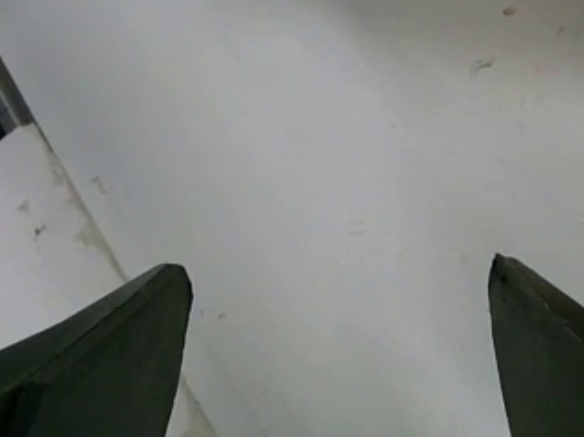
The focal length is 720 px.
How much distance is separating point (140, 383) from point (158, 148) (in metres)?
0.238

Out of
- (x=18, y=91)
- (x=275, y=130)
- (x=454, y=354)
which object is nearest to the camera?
(x=454, y=354)

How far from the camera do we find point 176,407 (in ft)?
0.965

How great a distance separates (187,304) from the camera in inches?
5.95

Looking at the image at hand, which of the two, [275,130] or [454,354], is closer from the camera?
[454,354]

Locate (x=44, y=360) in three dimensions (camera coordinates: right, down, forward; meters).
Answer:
(-0.032, 0.018, 0.095)

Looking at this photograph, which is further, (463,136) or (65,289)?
(65,289)

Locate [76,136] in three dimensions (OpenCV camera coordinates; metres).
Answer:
(-0.110, -0.043, 0.372)

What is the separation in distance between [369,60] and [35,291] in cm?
19.1

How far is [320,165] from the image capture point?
303 mm

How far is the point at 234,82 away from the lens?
339 mm

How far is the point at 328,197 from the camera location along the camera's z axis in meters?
0.296

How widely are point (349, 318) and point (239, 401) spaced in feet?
0.180

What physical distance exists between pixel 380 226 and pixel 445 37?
0.089 metres

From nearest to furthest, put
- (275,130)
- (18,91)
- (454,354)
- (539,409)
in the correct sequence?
(539,409) < (454,354) < (275,130) < (18,91)

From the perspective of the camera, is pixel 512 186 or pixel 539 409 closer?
pixel 539 409

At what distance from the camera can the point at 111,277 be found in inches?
13.07

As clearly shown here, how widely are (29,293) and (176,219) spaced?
0.083 m

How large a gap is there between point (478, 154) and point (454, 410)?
0.098 meters

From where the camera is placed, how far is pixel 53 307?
1.111 ft

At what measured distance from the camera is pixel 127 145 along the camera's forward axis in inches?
13.99

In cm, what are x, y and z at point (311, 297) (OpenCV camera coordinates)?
(0.8, 3.1, 28.4)

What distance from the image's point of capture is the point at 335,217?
29.2cm
